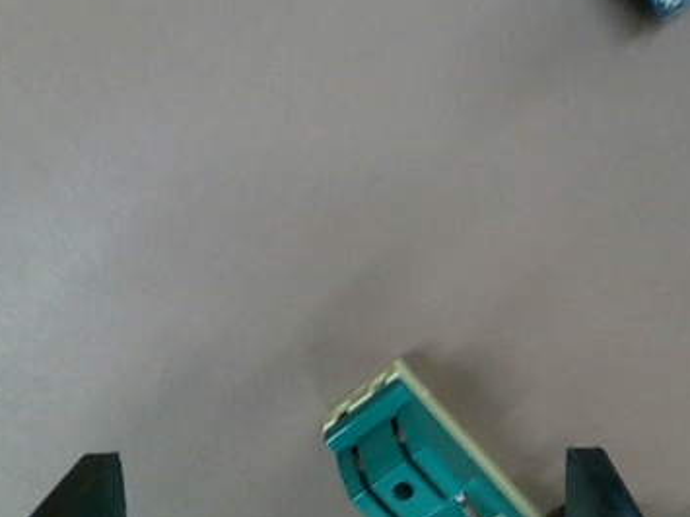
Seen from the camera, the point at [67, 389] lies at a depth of 359 millimeters.
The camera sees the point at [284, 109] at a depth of 312 millimeters.
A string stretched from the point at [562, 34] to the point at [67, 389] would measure 270 millimeters.
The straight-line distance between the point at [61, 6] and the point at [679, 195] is 270 millimeters.
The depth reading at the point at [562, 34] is 294 millimeters.
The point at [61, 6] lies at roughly 304 millimeters from the camera.
